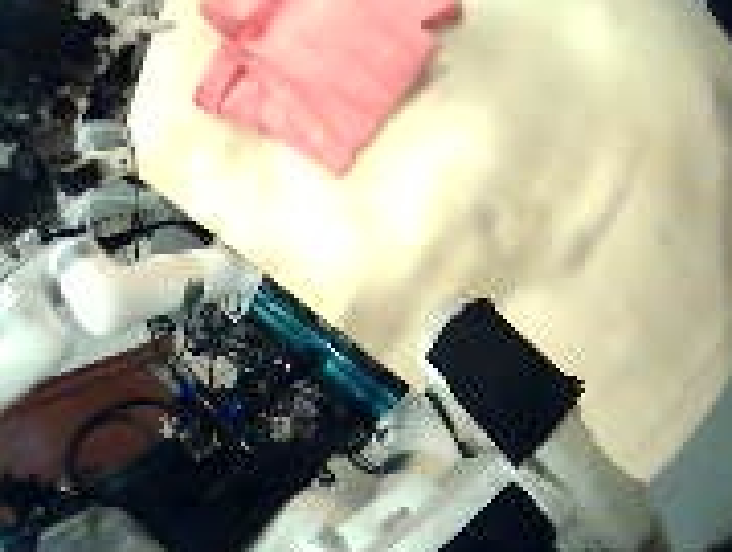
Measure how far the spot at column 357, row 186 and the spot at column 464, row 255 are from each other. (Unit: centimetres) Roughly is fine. around 16 centimetres
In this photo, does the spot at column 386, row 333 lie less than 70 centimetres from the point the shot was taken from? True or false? true
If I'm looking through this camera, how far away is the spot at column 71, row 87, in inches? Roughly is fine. around 5 inches
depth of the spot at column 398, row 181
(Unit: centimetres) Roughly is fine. around 40 centimetres
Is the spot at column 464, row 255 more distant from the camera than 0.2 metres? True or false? true
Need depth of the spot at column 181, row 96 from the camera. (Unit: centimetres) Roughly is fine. around 47 centimetres
